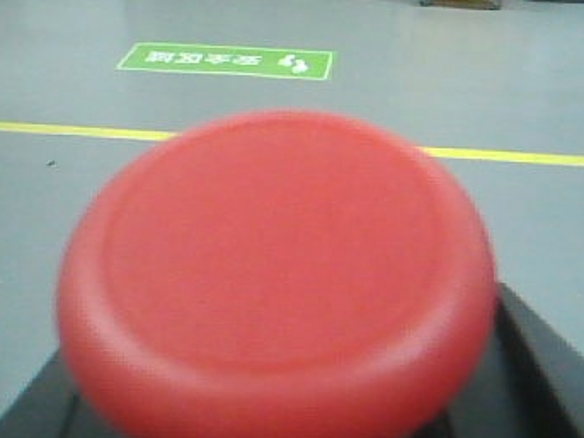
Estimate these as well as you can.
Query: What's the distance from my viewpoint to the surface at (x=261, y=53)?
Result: Looks like 3.12 m.
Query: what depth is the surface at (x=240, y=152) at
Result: It's roughly 0.09 m from the lens.
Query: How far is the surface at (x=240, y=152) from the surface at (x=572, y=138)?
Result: Estimated: 2.57 m.
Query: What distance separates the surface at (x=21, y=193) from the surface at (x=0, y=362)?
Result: 0.67 m or so.
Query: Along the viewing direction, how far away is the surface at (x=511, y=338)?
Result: Somewhere near 0.10 m.
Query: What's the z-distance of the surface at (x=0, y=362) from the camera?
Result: The surface at (x=0, y=362) sits about 1.71 m away.
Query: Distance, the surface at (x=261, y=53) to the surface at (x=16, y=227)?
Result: That's roughly 1.32 m.
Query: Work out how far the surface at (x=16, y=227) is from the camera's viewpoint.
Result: Somewhere near 2.12 m.
